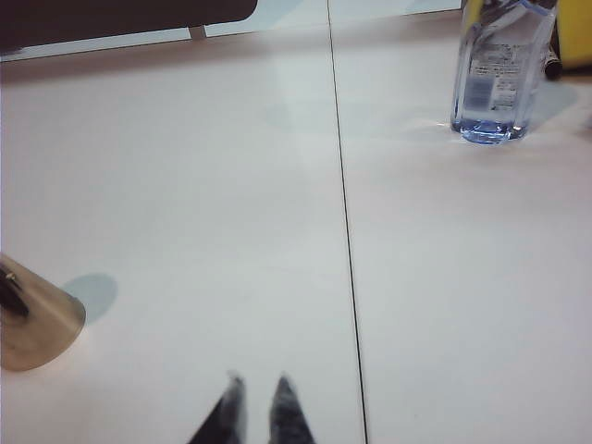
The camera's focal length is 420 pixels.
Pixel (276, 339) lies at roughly 23 cm from the camera.
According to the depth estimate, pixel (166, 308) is 26 cm from the camera.
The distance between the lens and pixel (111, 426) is 21 cm.
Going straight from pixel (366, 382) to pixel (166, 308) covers 13 cm.
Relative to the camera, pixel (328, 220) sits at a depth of 30 cm.
